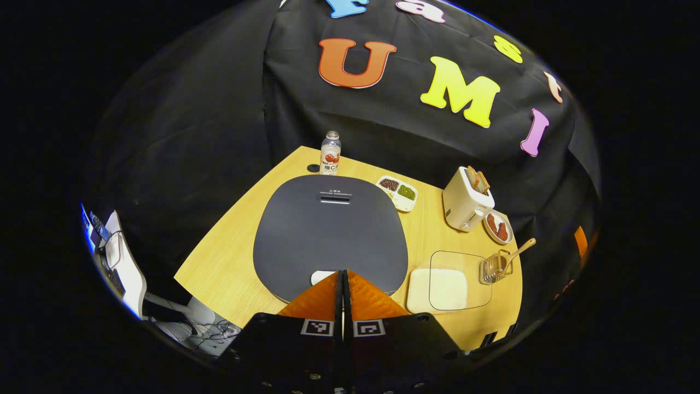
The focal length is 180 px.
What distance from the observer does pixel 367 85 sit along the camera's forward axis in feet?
1.789

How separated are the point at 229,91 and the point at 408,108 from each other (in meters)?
0.736

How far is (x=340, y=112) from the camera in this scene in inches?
25.50

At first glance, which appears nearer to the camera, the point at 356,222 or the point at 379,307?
the point at 379,307

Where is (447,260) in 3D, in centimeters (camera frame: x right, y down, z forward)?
(23.1, 16.1, 33.8)

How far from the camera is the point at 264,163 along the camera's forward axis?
0.862 m

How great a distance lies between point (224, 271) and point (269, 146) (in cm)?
74.6

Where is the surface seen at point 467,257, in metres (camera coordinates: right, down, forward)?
(0.281, 0.156, 0.323)

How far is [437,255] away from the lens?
33.1 cm

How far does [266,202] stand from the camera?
46.7 centimetres

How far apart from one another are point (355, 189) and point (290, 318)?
25.0 centimetres

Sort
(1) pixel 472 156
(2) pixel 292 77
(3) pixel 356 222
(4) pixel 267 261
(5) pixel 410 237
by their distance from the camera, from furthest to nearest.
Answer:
(1) pixel 472 156, (2) pixel 292 77, (5) pixel 410 237, (3) pixel 356 222, (4) pixel 267 261

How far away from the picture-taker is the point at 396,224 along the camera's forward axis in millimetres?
254

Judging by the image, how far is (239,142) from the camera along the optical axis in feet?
2.154

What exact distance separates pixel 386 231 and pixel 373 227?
2.1 cm

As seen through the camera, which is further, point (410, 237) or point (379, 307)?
point (410, 237)

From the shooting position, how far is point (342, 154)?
2.555ft
